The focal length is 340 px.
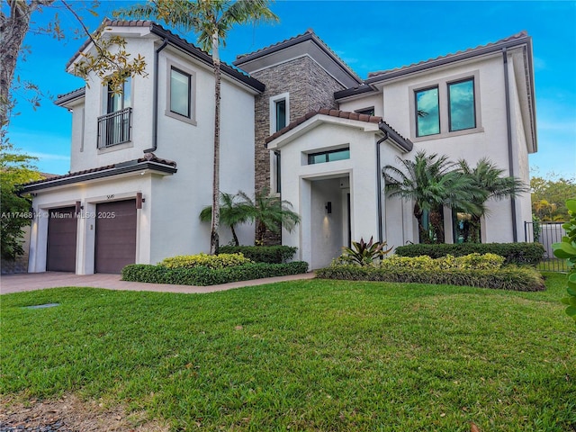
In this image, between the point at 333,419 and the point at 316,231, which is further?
the point at 316,231

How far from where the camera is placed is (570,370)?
316 centimetres

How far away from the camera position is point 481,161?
448 inches

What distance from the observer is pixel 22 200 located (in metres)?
14.3

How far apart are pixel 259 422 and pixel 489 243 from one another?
10652mm

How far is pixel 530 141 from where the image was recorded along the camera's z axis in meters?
19.4

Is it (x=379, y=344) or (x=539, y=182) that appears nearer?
(x=379, y=344)

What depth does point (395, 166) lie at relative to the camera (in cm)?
1261

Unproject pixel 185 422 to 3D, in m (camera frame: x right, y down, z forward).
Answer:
(-0.75, 1.52, 2.53)

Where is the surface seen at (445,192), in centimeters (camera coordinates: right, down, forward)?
(473, -72, 1039)

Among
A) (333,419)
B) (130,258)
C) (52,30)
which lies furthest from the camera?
(130,258)

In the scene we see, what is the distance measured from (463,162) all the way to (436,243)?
9.48 feet

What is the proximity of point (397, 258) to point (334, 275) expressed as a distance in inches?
80.1

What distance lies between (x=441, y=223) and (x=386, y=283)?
15.5ft

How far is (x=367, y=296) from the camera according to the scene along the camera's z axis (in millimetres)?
6363

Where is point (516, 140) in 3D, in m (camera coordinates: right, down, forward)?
(7.80, -2.57, 11.78)

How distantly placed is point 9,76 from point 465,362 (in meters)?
5.09

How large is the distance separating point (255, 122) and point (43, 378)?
47.0ft

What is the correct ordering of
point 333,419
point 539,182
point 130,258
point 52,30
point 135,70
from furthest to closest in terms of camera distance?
1. point 539,182
2. point 130,258
3. point 135,70
4. point 52,30
5. point 333,419

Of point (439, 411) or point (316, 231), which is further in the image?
point (316, 231)

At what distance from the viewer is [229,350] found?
3.80 m

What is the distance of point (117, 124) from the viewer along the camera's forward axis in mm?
12906

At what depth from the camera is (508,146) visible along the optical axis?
1182cm
